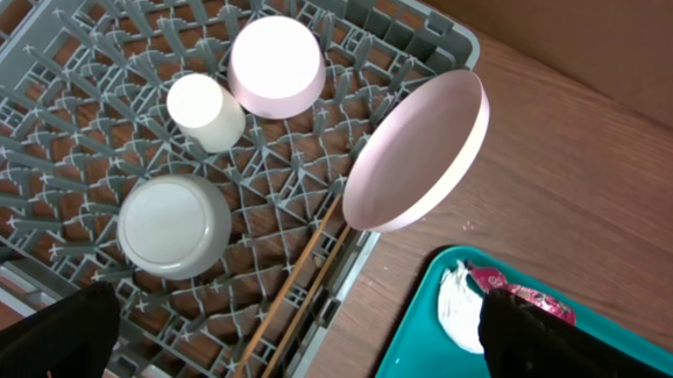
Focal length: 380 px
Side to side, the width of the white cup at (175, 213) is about 111 millimetres.
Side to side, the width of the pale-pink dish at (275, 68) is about 104 millimetres.
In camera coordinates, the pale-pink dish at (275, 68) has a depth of 413 millimetres.
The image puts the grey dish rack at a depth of 479 millimetres.
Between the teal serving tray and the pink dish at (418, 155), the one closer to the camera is the pink dish.
